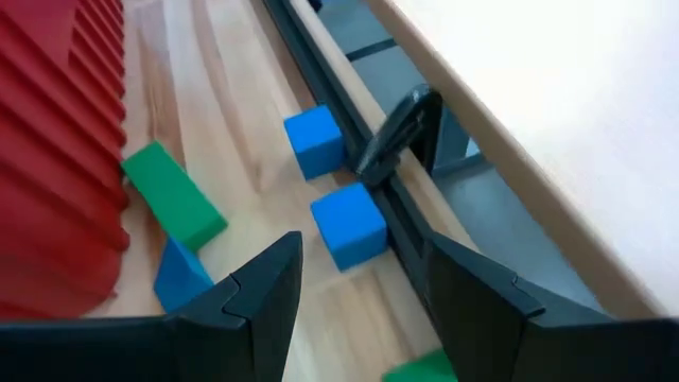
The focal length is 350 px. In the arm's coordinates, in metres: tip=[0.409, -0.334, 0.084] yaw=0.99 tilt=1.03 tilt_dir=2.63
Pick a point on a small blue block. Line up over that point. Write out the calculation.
Small blue block: at (350, 221)
Where the gripper would land: (378, 326)
Gap right in the image ≈ -0.010 m
Gap up in the image ≈ 0.043 m
Image right, in the arm's axes = (cos(yaw), sin(yaw)) = (cos(0.99), sin(0.99)) = (0.549, 0.836)
Image up, in the arm's axes = (-sin(yaw), cos(yaw)) = (-0.836, 0.549)
Move = gap right × image right + gap up × image up = -0.010 × (0.549, 0.836) + 0.043 × (-0.836, 0.549) = (-0.041, 0.015) m
New position = tip + move = (0.409, -0.334) + (-0.041, 0.015) = (0.368, -0.319) m
Length of the move = √((-0.041)² + 0.015²) = 0.044 m
Lined up before the move (within 0.02 m)? 0.044 ≥ 0.02, so no
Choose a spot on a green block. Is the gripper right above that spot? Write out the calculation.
Green block: at (189, 218)
Where the gripper would land: (378, 326)
Gap right in the image ≈ -0.109 m
Gap up in the image ≈ 0.062 m
Image right, in the arm's axes = (cos(yaw), sin(yaw)) = (cos(0.99), sin(0.99)) = (0.549, 0.836)
Image up, in the arm's axes = (-sin(yaw), cos(yaw)) = (-0.836, 0.549)
Move = gap right × image right + gap up × image up = -0.109 × (0.549, 0.836) + 0.062 × (-0.836, 0.549) = (-0.112, -0.057) m
New position = tip + move = (0.409, -0.334) + (-0.112, -0.057) = (0.297, -0.391) m
Length of the move = √((-0.112)² + (-0.057)²) = 0.126 m
Lined up (within 0.02 m)? 0.126 ≥ 0.02, so no
